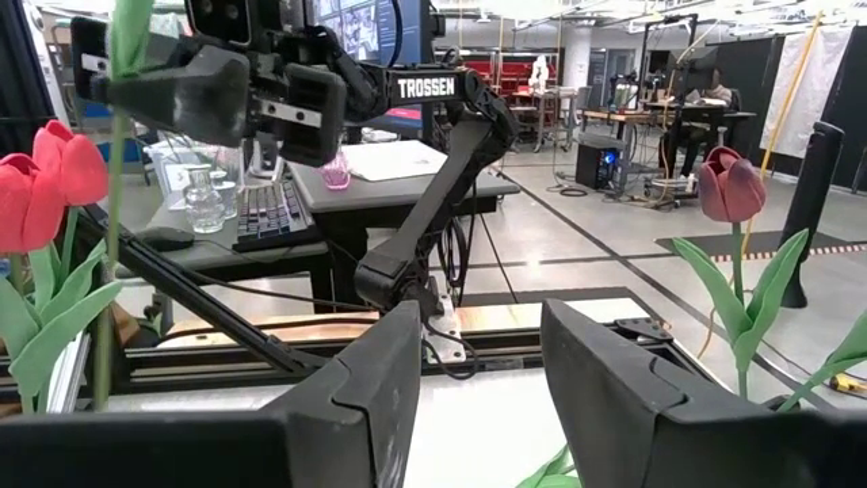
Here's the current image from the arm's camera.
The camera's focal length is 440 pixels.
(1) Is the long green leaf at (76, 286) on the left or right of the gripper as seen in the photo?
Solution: The lateral correction needed for the long green leaf at (76, 286) is to the left.
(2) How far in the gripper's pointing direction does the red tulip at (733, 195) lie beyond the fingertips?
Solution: Only counting the approach direction, the red tulip at (733, 195) is forward of the fingertip plane by 15.7 centimeters.
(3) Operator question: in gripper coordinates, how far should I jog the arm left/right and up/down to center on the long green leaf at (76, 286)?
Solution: To line the gripper up with the long green leaf at (76, 286) in its own frame, it should move 23.0 centimeters left and 5.9 centimeters down.
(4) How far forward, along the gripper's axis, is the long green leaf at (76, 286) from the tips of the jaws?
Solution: Only counting the approach direction, the long green leaf at (76, 286) is forward of the fingertip plane by 14.0 centimeters.
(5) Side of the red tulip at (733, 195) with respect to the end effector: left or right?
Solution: To center on the red tulip at (733, 195), the arm must translate right.
